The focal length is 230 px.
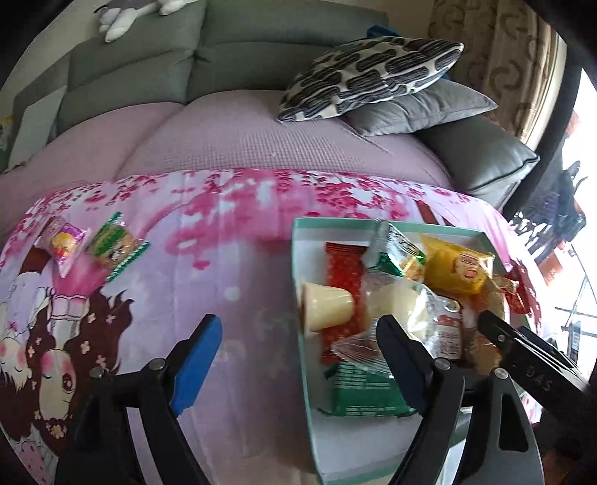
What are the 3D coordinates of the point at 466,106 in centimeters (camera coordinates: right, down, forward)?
(39.7, -35.2, 33.6)

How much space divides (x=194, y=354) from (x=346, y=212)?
0.770ft

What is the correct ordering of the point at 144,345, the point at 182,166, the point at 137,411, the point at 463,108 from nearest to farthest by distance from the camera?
the point at 137,411
the point at 144,345
the point at 182,166
the point at 463,108

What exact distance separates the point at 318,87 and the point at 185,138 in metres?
0.276

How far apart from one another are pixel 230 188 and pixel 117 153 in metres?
0.371

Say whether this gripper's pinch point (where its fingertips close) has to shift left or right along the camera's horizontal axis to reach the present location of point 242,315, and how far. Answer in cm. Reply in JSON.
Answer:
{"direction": "left", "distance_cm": 4.5}

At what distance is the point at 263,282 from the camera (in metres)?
0.201

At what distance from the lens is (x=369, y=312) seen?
14.8 cm

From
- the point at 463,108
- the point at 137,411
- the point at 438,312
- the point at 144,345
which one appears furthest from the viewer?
the point at 463,108

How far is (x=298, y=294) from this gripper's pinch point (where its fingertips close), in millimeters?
39

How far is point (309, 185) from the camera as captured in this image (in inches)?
11.42

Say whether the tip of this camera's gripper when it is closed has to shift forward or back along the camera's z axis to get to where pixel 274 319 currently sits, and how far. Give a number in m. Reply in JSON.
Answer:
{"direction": "forward", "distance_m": 0.051}

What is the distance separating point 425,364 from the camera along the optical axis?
6.7 cm

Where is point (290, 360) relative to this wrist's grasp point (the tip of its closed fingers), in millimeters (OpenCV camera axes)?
(-5, 44, 33)

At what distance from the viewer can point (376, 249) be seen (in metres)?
0.195

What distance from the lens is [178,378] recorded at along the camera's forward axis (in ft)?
0.199

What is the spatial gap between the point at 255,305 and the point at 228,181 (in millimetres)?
175

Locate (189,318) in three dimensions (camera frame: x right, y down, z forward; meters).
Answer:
(-0.090, 0.051, 0.171)

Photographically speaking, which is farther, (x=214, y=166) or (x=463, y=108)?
(x=463, y=108)

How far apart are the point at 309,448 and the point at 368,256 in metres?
0.166

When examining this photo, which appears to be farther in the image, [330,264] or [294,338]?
[330,264]

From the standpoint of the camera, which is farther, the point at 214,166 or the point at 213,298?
the point at 214,166

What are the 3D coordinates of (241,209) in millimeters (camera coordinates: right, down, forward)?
(-63, -53, 251)

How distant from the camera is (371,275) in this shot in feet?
0.598

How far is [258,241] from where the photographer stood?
0.228 meters

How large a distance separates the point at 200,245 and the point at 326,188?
17.3 cm

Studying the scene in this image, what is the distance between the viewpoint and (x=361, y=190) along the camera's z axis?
29.7 centimetres
